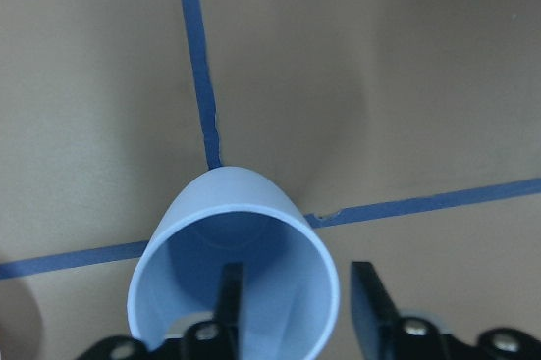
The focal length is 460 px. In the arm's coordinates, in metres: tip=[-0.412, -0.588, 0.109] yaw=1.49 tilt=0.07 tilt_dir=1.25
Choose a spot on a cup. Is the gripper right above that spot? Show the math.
Cup: at (289, 318)
Where the gripper would land: (271, 200)
Offset right in the picture ≈ 0.002 m
Offset up in the picture ≈ -0.032 m
Picture right, in the arm's axes = (cos(yaw), sin(yaw)) = (cos(1.49), sin(1.49)) = (0.081, 0.997)
Picture up, in the arm's axes = (-sin(yaw), cos(yaw)) = (-0.997, 0.081)
Move = offset right × picture right + offset up × picture up = 0.002 × (0.081, 0.997) + (-0.032) × (-0.997, 0.081) = (0.032, -0.001) m
Goal = tip + move = (-0.412, -0.588) + (0.032, -0.001) = (-0.380, -0.589) m
Length of the move = √(0.032² + (-0.001)²) = 0.032 m
Lined up (within 0.02 m)? 0.032 ≥ 0.02, so no
